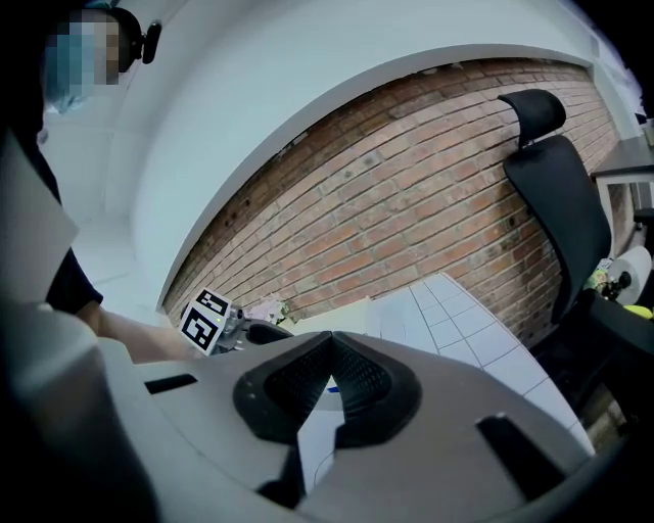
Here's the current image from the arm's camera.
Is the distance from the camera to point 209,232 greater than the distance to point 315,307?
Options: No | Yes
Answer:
Yes
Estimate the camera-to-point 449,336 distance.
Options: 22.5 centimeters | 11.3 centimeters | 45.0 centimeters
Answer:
22.5 centimeters
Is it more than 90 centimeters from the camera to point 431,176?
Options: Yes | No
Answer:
No
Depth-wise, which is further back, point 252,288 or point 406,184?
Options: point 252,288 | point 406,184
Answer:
point 252,288
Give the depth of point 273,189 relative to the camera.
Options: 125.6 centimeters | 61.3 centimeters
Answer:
61.3 centimeters
